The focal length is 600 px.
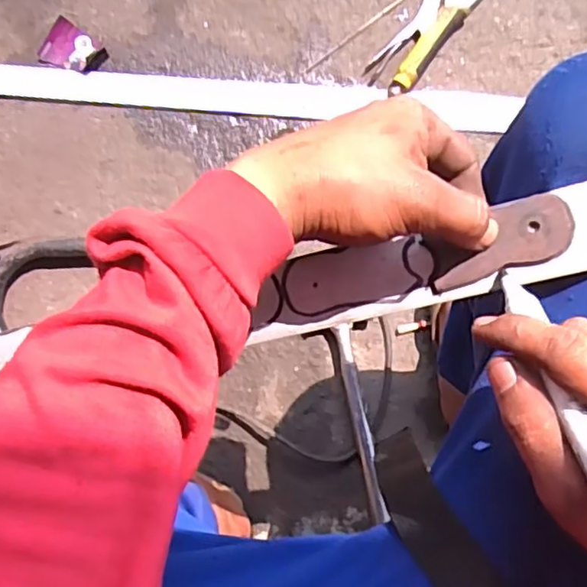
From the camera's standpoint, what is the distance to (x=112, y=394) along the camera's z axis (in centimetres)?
21.6

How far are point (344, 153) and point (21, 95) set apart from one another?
1.941 ft

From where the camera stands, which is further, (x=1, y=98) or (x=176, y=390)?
(x=1, y=98)

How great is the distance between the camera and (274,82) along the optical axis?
715 mm

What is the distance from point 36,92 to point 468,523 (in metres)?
0.649

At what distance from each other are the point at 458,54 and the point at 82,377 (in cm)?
66.1

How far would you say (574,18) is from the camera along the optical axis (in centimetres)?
72.4

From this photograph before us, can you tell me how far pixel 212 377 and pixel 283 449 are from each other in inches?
18.98

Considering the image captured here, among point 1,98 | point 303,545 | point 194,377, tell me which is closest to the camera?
point 194,377

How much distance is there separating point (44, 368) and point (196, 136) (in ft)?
1.793

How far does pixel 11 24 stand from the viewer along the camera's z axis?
2.299 ft

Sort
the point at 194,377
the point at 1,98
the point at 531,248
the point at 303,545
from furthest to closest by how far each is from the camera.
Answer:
the point at 1,98 → the point at 303,545 → the point at 531,248 → the point at 194,377

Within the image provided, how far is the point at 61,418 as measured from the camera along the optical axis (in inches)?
8.14

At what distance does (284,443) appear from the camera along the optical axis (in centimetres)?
69.7

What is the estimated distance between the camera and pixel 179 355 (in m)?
0.225

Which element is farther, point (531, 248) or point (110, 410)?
point (531, 248)

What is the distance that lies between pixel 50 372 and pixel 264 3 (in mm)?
636

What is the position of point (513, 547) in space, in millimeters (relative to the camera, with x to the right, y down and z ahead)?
(115, 134, 328)

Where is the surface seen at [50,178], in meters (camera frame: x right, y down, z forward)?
(-0.293, -0.139, 0.707)

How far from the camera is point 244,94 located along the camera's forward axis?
715 mm

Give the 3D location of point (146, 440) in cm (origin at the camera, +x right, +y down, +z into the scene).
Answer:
(-5.5, 5.5, 22.6)

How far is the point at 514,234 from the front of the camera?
28.6cm
